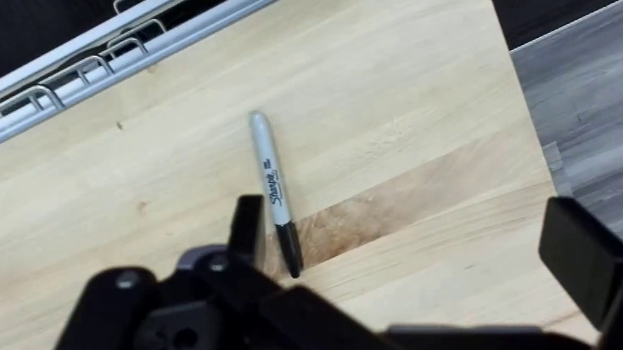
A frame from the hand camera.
Roughly how much farther back than the marker near column 274, row 184 is pixel column 610, row 132 (cm)? A rough figure will do.
Answer: 93 cm
From where the camera stands, is the wooden tabletop near column 397, row 89 or pixel column 317, row 340 closer?
Answer: pixel column 317, row 340
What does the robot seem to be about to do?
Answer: It seems to be about to pick up the marker.
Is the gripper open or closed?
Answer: Open
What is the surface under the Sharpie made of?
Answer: Light-colored wood
